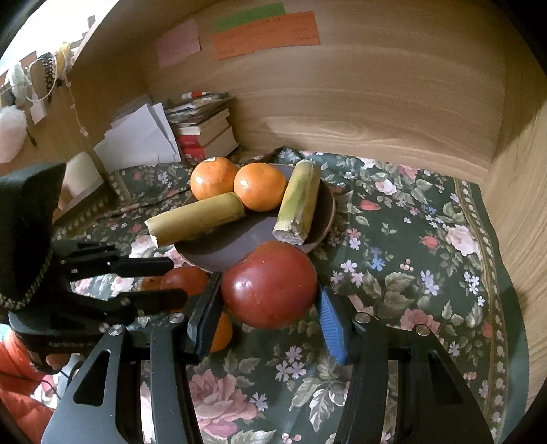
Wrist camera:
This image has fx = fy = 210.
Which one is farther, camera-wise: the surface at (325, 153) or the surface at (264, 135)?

The surface at (264, 135).

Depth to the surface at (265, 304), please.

8.7 centimetres.

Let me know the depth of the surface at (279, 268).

9.2 centimetres.

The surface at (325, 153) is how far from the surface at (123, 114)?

49.5 centimetres.

